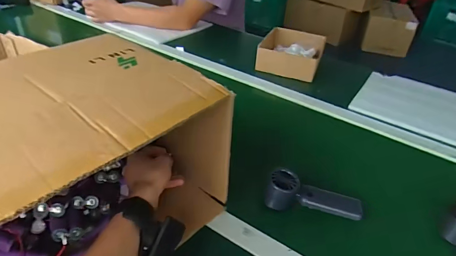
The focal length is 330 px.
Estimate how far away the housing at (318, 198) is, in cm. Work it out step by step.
Edges: (265, 190), (361, 202)
Actual size: about 15.8 cm
Size in the image = sqrt((361 - 265)^2 + (202 - 190)^2) = 97 px
Depth = focal length * actual size / size in the image = 330 * 15.8 / 97 = 53.8 cm
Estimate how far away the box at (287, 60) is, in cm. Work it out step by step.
Edges: (257, 46), (320, 60)
Actual size: about 19.6 cm
Size in the image = sqrt((320 - 257)^2 + (60 - 46)^2) = 65 px
Depth = focal length * actual size / size in the image = 330 * 19.6 / 65 = 99.5 cm
